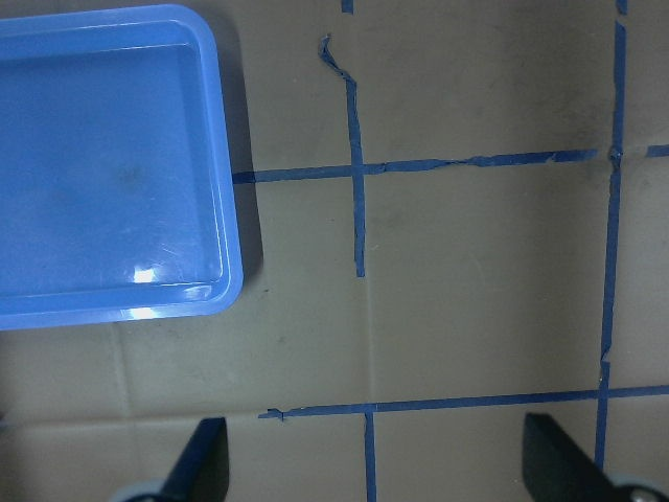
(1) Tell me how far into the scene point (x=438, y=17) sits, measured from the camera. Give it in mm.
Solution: about 422 mm
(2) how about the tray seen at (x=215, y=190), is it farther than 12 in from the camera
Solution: yes
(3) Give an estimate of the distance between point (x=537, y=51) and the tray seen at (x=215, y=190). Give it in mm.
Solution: about 313 mm
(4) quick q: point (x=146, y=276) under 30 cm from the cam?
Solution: no
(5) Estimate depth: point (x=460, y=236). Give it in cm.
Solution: about 46.1 cm
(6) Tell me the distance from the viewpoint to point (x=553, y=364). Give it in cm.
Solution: about 48.7 cm
